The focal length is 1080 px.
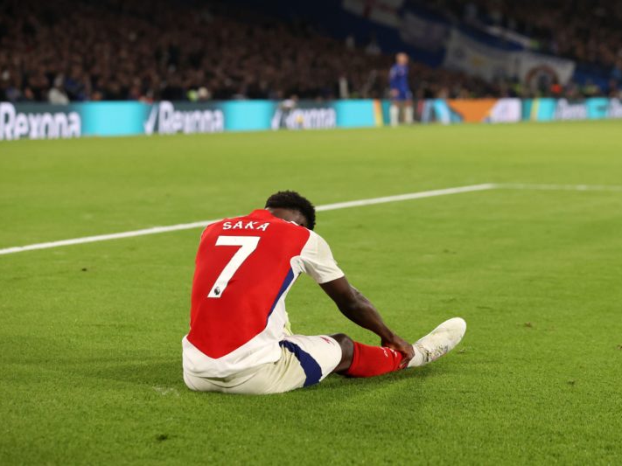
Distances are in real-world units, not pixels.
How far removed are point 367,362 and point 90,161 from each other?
656 inches

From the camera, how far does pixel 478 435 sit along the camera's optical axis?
4.73 meters

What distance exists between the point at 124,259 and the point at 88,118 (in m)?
23.5

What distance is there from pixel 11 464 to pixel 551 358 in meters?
3.21

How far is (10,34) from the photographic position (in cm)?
3653

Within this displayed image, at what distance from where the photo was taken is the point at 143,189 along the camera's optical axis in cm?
1644

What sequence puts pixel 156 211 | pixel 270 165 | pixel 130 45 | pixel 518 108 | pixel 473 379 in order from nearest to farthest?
pixel 473 379, pixel 156 211, pixel 270 165, pixel 130 45, pixel 518 108

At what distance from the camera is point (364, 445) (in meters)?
4.60

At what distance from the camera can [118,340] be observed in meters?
6.62

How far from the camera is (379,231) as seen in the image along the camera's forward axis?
11.9 meters

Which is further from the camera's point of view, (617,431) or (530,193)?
(530,193)

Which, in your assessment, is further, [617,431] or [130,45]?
[130,45]

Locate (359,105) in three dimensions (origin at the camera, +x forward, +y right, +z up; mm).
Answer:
(43641, 1949, 5173)

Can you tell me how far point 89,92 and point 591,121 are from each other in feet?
82.9

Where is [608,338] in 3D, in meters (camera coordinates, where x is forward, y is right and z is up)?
(6.71, 1.86, -0.66)

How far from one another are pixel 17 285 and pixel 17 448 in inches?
165

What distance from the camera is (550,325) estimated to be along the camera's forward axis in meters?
7.12

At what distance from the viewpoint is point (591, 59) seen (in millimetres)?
70845

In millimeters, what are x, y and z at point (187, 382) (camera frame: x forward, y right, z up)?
(5412, -619, -750)

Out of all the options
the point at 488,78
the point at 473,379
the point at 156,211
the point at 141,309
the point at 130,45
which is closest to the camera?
the point at 473,379

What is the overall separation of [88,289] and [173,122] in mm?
27460

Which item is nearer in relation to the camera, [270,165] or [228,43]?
[270,165]

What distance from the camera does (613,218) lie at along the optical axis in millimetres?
13032
